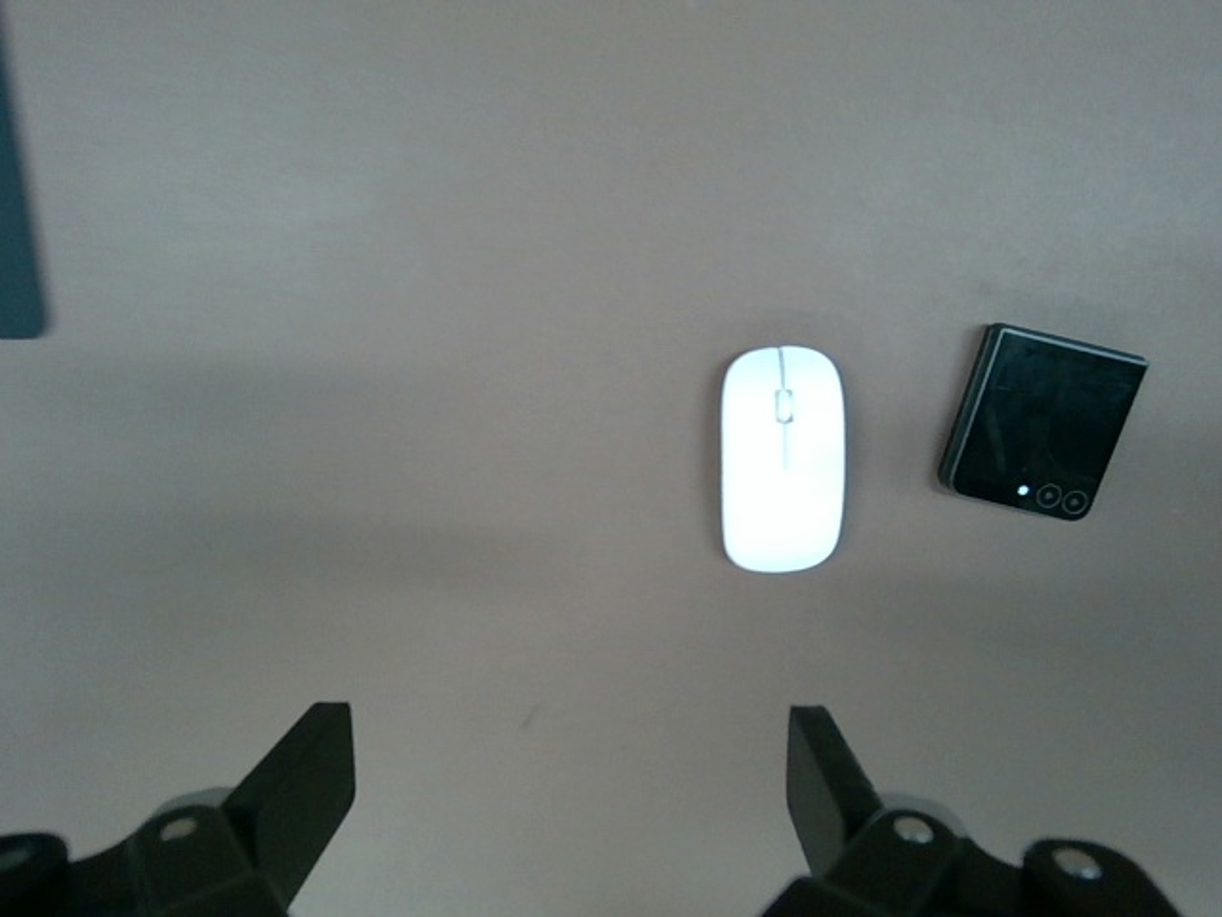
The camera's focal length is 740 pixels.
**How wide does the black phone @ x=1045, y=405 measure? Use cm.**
7.6 cm

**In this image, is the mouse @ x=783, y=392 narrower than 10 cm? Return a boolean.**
true

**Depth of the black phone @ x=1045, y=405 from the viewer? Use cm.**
34.9 cm

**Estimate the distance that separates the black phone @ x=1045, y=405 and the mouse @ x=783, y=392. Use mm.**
127 mm

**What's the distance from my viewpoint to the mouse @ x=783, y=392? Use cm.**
34.2 cm

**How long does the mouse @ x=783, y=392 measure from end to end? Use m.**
0.110 m

